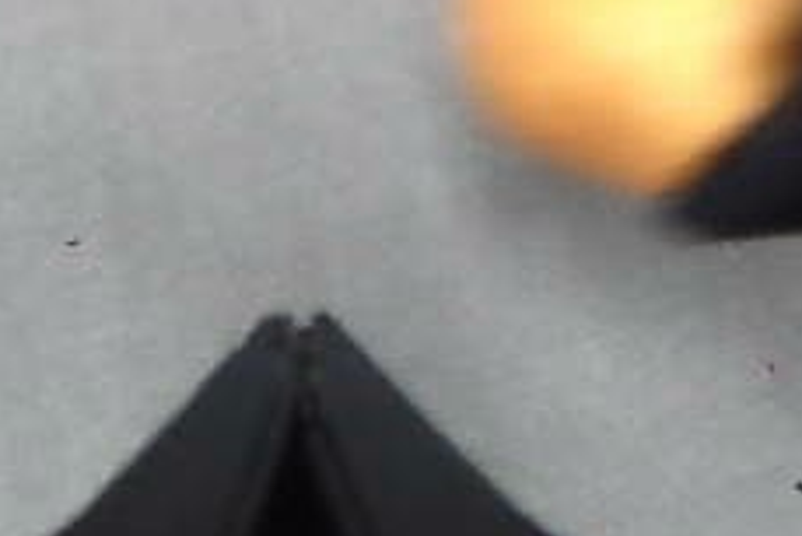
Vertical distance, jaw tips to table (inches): 12.4
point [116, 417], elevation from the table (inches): 0.0
